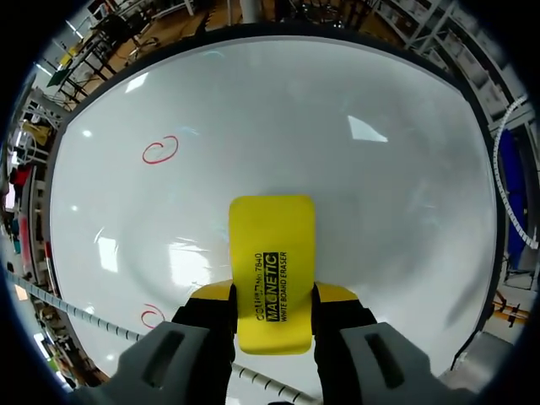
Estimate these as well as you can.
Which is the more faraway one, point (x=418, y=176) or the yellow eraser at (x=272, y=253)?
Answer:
Point (x=418, y=176)
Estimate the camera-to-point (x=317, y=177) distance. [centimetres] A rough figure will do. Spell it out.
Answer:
Thirteen centimetres
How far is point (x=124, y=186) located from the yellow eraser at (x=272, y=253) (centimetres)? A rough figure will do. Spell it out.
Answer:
Sixteen centimetres
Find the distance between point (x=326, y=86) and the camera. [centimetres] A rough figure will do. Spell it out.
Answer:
Thirteen centimetres
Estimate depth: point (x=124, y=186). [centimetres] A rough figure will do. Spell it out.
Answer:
Thirteen centimetres
